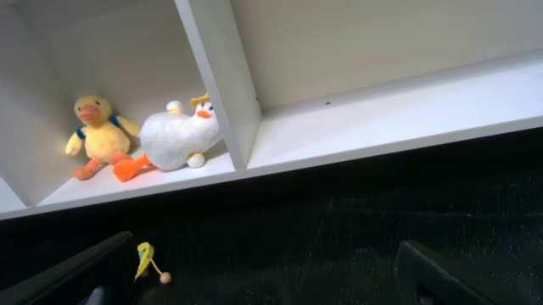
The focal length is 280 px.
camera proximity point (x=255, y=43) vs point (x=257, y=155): Point (x=257, y=155)
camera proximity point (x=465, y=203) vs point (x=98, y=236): Point (x=465, y=203)
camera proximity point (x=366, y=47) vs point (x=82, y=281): Point (x=82, y=281)
